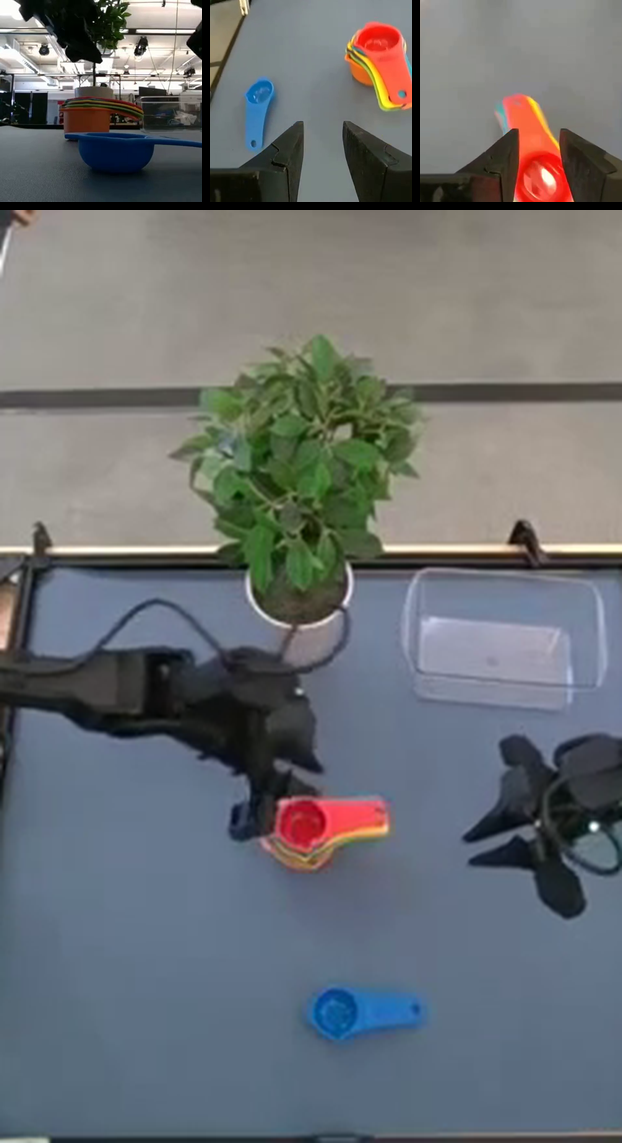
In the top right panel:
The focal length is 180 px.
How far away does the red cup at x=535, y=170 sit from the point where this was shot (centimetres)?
roughly 18.2 cm
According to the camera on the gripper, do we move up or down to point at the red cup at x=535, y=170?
down
